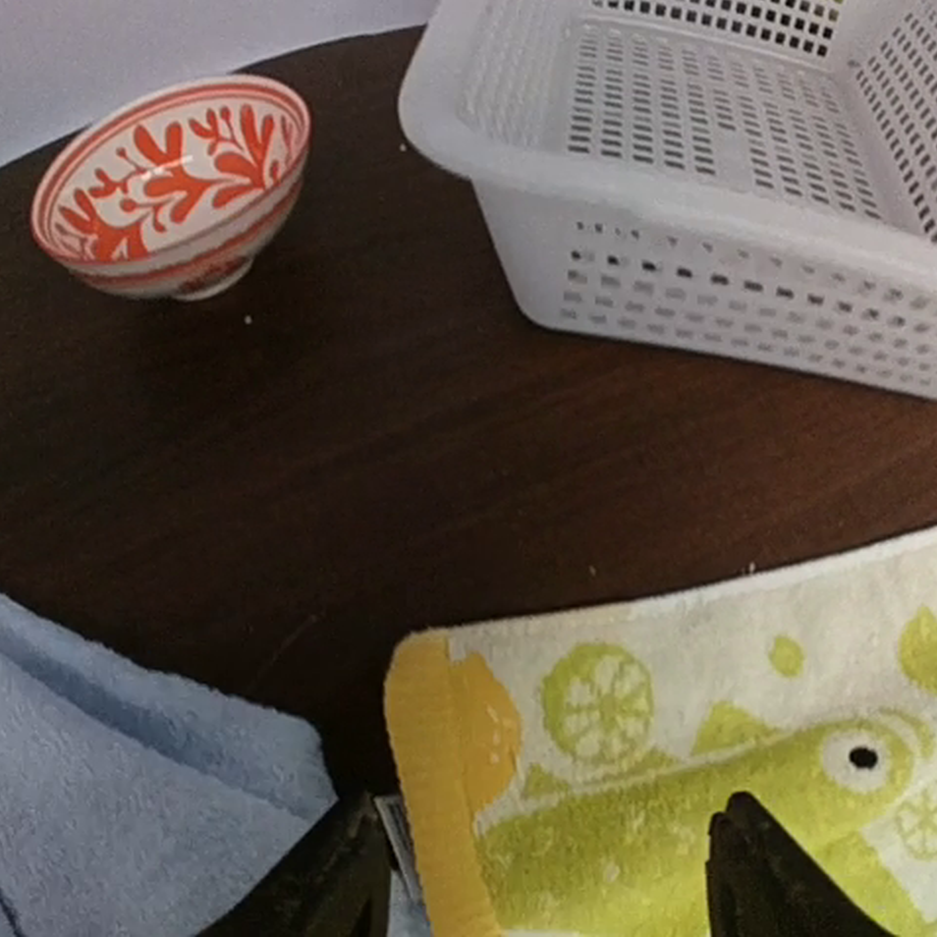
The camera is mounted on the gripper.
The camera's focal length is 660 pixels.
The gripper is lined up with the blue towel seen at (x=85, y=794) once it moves 12 centimeters left and 4 centimeters down.
